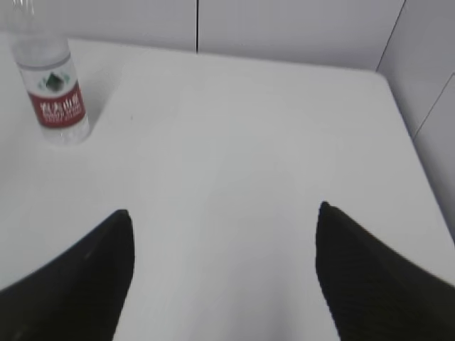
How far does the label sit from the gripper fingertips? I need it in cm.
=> Roughly 38.0 cm.
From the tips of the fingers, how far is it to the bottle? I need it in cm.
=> Roughly 37.3 cm.
